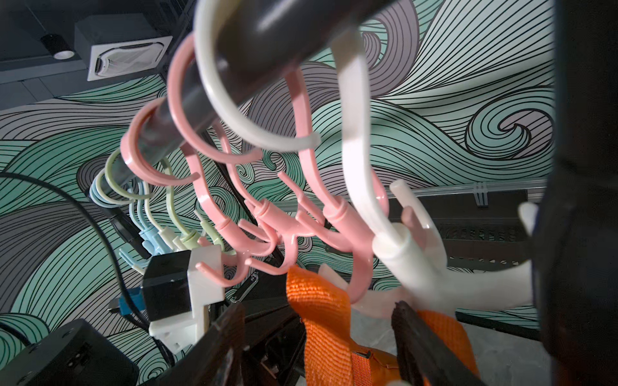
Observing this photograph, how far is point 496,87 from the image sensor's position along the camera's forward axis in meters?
0.352

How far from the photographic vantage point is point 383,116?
0.473 meters

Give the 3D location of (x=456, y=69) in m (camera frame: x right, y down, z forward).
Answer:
(0.242, -0.193, 0.370)

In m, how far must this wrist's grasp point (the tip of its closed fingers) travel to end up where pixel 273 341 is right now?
0.121

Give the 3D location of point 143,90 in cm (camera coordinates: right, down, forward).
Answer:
(-57.2, -31.0, 72.0)

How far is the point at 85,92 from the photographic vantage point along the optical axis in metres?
0.616

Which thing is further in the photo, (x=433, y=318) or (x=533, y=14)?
(x=533, y=14)

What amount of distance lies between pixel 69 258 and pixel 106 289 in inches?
4.65

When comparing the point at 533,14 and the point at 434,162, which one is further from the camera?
the point at 434,162

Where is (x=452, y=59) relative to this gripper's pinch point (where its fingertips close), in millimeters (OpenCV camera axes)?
(232, -258, 271)

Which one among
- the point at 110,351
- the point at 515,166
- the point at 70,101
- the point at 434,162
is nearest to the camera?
the point at 110,351

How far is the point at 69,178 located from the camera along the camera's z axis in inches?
22.82

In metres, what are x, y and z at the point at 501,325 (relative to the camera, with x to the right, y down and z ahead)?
(0.492, 0.330, 0.568)

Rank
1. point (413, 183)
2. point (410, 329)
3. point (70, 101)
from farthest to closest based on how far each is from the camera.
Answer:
point (70, 101)
point (413, 183)
point (410, 329)

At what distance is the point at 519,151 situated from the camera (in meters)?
0.377

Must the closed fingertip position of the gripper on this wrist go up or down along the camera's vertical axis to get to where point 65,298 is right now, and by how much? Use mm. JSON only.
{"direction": "down", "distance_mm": 208}

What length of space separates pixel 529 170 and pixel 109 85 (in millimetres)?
1074

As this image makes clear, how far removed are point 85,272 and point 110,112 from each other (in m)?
0.431

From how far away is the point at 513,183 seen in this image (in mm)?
396

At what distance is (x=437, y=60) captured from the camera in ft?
1.238

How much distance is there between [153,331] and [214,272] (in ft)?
0.180

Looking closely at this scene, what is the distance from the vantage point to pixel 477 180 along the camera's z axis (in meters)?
0.435

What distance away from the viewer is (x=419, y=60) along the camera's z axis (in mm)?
391

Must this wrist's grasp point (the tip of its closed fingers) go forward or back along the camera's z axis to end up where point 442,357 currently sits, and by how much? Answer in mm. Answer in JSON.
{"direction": "back", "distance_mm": 30}

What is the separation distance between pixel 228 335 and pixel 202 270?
7.0 centimetres

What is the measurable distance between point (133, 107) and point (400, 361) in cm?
92.4

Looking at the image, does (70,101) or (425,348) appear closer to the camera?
(425,348)
